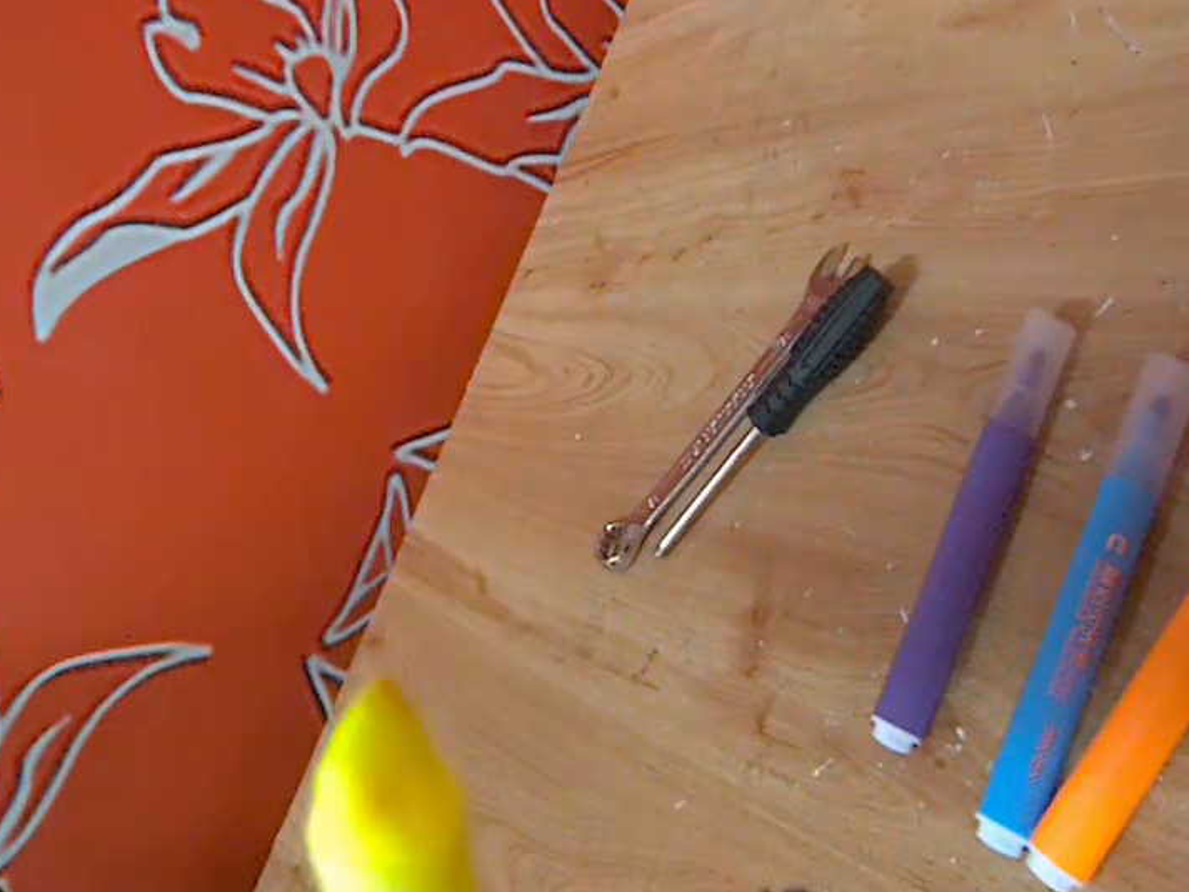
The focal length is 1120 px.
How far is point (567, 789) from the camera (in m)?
0.460
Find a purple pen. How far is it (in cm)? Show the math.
Location: (964, 557)
Endpoints: (894, 751), (1057, 315)
Span in the image = √((1057 - 894)² + (751 - 315)²) = 465 px
Real span ≈ 13.6 cm
Distance from the camera = focal length × real span / span in the image = 1120 × 13.6 / 465 = 32.8 cm
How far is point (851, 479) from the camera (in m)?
0.407
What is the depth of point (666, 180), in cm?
61.9
